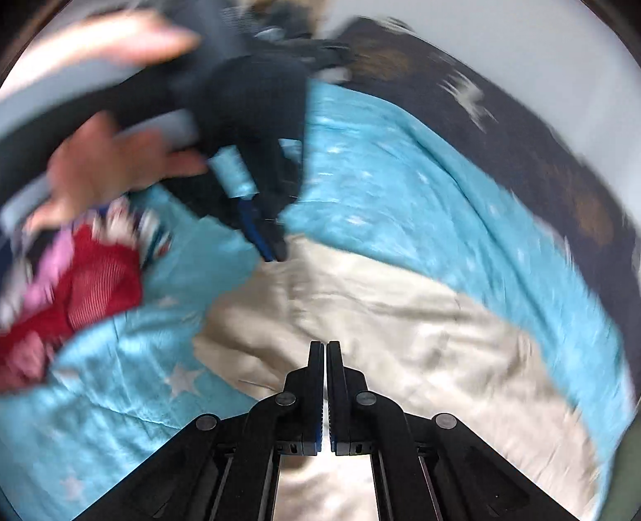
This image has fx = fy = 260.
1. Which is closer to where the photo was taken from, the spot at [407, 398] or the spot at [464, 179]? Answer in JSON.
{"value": "spot at [407, 398]"}
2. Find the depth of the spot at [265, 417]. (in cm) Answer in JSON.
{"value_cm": 6.4}
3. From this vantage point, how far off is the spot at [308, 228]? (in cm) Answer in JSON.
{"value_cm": 25.7}
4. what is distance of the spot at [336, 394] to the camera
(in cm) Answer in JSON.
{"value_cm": 8.1}
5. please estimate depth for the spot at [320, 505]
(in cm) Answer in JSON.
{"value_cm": 8.1}
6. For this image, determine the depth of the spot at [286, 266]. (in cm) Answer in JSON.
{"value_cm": 19.7}
